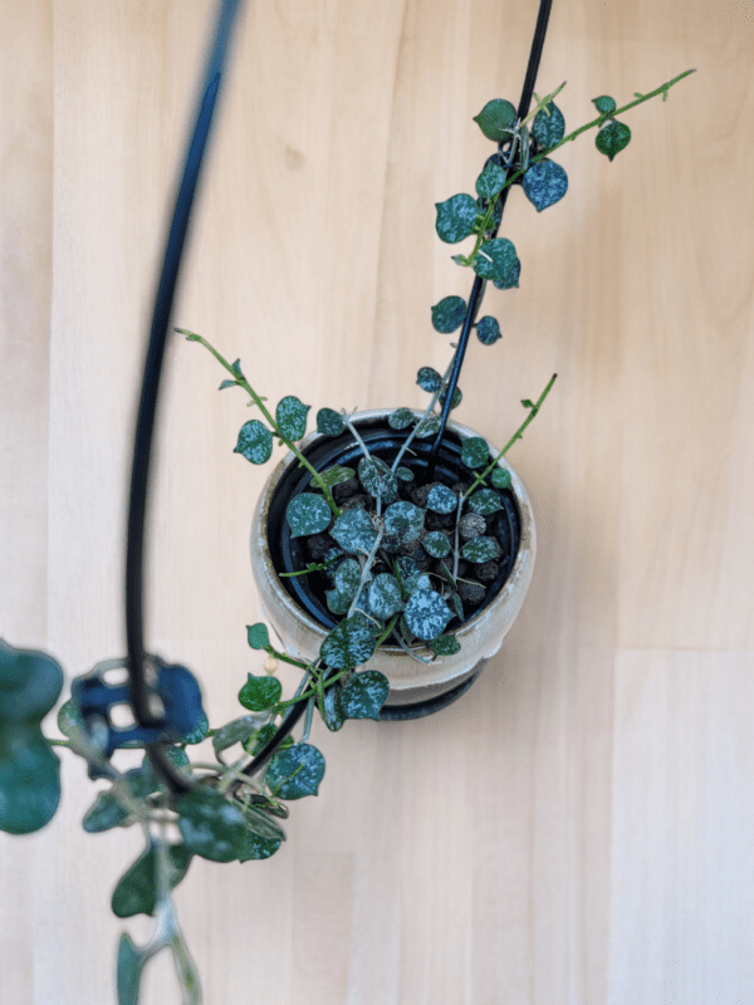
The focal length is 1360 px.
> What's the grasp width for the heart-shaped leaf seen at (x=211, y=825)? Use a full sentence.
To fit around the heart-shaped leaf seen at (x=211, y=825), the fingers should spread 1.9 centimeters.
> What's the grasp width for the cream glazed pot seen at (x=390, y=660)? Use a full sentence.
The cream glazed pot seen at (x=390, y=660) measures 10.0 centimeters across.
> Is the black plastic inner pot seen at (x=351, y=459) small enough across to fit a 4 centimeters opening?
No
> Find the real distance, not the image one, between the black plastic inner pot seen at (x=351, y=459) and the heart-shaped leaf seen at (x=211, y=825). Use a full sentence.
The distance of the black plastic inner pot seen at (x=351, y=459) from the heart-shaped leaf seen at (x=211, y=825) is about 21.0 centimeters.
